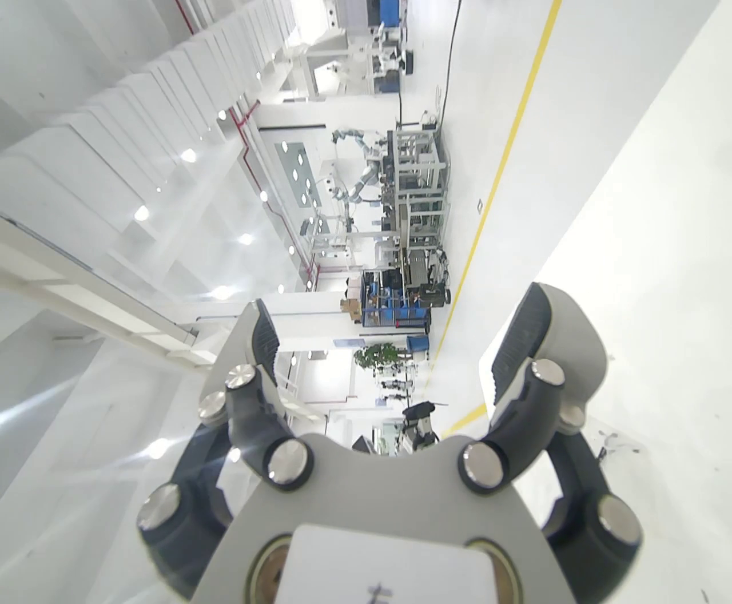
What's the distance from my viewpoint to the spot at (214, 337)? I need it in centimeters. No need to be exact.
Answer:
496 cm
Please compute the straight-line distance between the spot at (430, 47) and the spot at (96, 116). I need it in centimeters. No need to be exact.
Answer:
479 cm
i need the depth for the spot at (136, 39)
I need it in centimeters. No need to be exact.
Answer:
355 cm
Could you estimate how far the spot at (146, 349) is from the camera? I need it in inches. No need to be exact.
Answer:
177 in
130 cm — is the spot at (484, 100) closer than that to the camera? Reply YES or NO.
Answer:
NO
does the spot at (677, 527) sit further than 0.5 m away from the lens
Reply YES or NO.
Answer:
NO
